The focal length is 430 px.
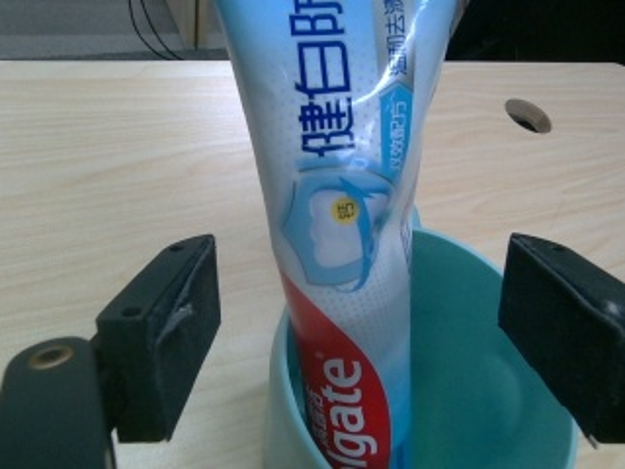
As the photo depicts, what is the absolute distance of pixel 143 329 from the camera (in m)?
0.065

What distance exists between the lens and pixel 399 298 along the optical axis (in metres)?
0.104

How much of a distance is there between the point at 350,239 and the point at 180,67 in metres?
0.281

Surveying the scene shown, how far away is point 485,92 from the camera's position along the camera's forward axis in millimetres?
408

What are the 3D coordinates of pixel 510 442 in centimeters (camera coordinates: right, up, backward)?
(6.1, -6.4, -12.9)

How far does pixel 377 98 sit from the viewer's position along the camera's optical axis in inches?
3.29

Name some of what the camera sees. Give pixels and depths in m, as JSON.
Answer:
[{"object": "round teal plastic cup", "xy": [479, 391], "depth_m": 0.150}]

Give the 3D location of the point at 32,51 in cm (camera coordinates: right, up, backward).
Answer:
(-78.2, 51.0, -118.6)

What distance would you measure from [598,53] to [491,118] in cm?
103.7

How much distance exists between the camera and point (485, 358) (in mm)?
149

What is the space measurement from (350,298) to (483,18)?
1.592 meters

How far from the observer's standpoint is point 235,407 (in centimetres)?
19.1

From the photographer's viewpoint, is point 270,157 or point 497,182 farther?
point 497,182

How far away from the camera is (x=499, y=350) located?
144mm

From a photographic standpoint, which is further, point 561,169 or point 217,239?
point 561,169

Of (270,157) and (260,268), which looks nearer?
(270,157)

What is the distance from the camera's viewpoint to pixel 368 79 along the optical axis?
0.082 meters

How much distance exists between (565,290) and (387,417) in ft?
0.206
